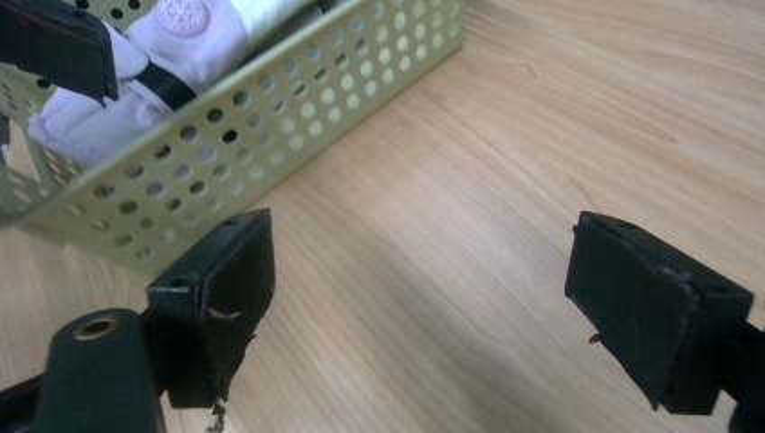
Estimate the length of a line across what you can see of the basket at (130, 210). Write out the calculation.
Real size: about 26.5 cm
Opposite edges: (31, 232), (457, 48)
Apparent size = sqrt((457 - 31)^2 + (232 - 48)^2) = 464 px
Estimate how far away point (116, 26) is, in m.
0.309
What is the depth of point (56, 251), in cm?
24.8
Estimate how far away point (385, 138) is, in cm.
25.5
